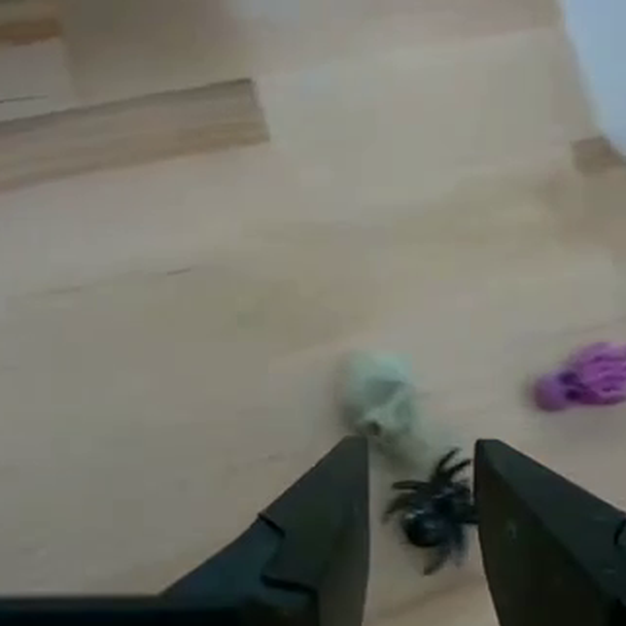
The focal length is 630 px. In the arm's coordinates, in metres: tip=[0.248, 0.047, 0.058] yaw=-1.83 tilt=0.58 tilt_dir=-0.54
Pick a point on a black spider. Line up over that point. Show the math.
Black spider: pixel (432, 516)
Spot straight below the gripper: (359, 473)
Gap right in the picture ≈ 0.020 m
Gap up in the picture ≈ -0.011 m
Picture right, in the arm's axes = (cos(yaw), sin(yaw)) = (cos(-1.83), sin(-1.83)) = (-0.256, -0.967)
Picture up, in the arm's axes = (-sin(yaw), cos(yaw)) = (0.967, -0.256)
Move = gap right × picture right + gap up × picture up = 0.020 × (-0.256, -0.967) + (-0.011) × (0.967, -0.256) = (-0.016, -0.017) m
Goal = tip + move = (0.248, 0.047) + (-0.016, -0.017) = (0.232, 0.030) m
Length of the move = √((-0.016)² + (-0.017)²) = 0.023 m
Lined up already (within 0.02 m)? 0.023 ≥ 0.02, so no
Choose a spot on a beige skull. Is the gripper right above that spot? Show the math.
Beige skull: pixel (378, 397)
Spot straight below the gripper: (359, 473)
Gap right in the picture ≈ 0.006 m
Gap up in the picture ≈ 0.022 m
Picture right, in the arm's axes = (cos(yaw), sin(yaw)) = (cos(-1.83), sin(-1.83)) = (-0.256, -0.967)
Picture up, in the arm's axes = (-sin(yaw), cos(yaw)) = (0.967, -0.256)
Move = gap right × picture right + gap up × picture up = 0.006 × (-0.256, -0.967) + 0.022 × (0.967, -0.256) = (0.020, -0.011) m
Goal = tip + move = (0.248, 0.047) + (0.020, -0.011) = (0.268, 0.036) m
Length of the move = √(0.020² + (-0.011)²) = 0.023 m
Lined up (within 0.02 m)? 0.023 ≥ 0.02, so no
